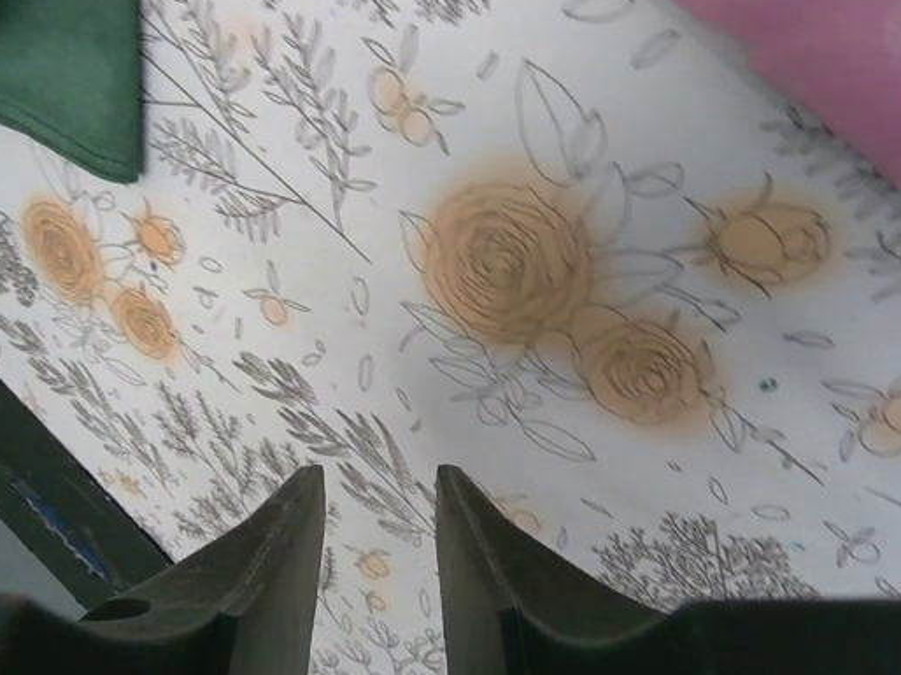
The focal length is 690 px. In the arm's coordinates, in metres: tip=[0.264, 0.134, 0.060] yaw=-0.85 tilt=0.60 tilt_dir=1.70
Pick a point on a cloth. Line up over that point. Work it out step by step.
Cloth: at (27, 44)
Where the gripper would land: (471, 379)
Error right in the picture ~ -0.147 m
Error up in the picture ~ 0.076 m
Picture right, in the arm's axes = (cos(yaw), sin(yaw)) = (cos(-0.85), sin(-0.85)) = (0.660, -0.751)
Picture up, in the arm's axes = (-sin(yaw), cos(yaw)) = (0.751, 0.660)
Move = error right * picture right + error up * picture up = -0.147 * (0.660, -0.751) + 0.076 * (0.751, 0.660) = (-0.040, 0.161) m
Target = tip + move = (0.264, 0.134) + (-0.040, 0.161) = (0.224, 0.295) m
Length of the move = sqrt((-0.040)**2 + 0.161**2) = 0.166 m
Lined up to begin with (within 0.02 m)? 0.166 >= 0.02, so no
